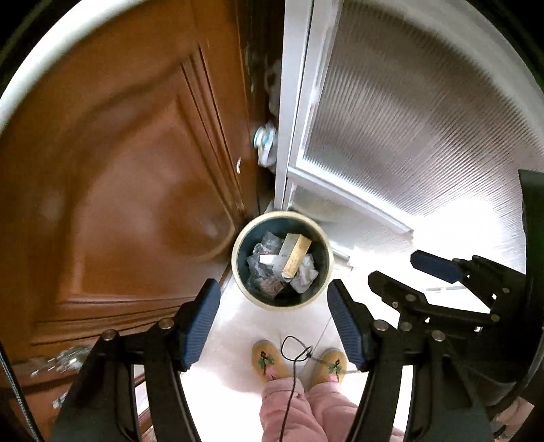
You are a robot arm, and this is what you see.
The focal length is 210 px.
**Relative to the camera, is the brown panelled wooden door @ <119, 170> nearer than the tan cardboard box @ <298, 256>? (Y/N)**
Y.

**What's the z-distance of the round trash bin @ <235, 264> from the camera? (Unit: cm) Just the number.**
47.1

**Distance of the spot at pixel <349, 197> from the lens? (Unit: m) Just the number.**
0.321

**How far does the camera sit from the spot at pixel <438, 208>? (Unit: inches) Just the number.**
9.2

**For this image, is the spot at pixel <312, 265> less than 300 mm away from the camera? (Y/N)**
N.

